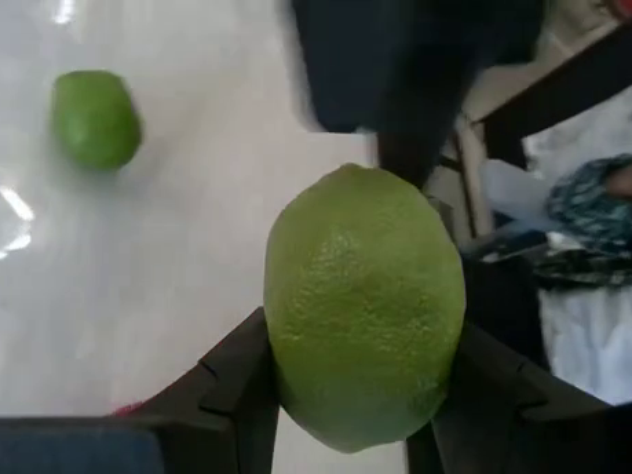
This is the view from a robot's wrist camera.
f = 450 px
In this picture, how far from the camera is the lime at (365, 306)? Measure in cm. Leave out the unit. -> 7.6
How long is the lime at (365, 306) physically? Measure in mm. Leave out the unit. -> 53
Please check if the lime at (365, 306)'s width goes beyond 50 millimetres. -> Nope
